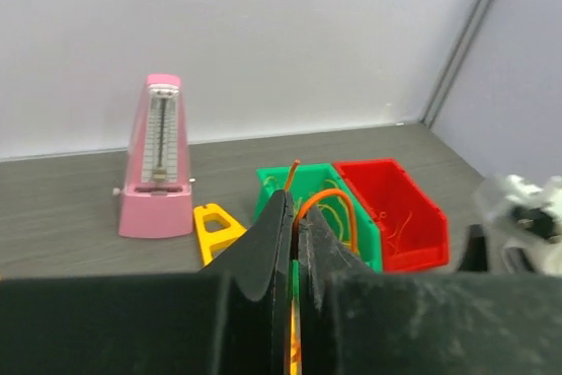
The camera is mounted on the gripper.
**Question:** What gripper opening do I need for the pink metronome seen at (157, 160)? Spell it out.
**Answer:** Seven centimetres

